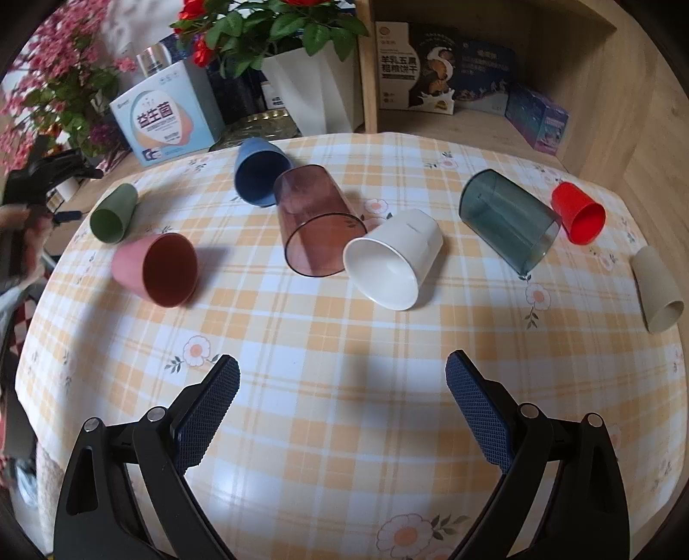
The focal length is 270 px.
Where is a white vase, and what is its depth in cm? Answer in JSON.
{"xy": [319, 88], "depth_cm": 32.9}
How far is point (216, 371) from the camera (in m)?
0.091
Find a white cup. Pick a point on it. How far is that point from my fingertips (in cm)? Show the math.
Where the fingertips would meet: at (342, 360), depth ≈ 12.9 cm
White cup: at (388, 263), depth ≈ 22.4 cm
Forward = object depth − fingertip depth = 22.4 − 12.9 = 9.5 cm
Right of the fingertips ≈ 4.0 cm
Down from the fingertips ≈ -5.6 cm
Distance = √(forward² + right² + down²) = √(9.5² + 4.0² + (-5.6)²) = 11.7 cm
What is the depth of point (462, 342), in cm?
19.5
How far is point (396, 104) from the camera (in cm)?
49.1
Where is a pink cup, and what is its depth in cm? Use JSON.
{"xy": [156, 267], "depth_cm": 21.2}
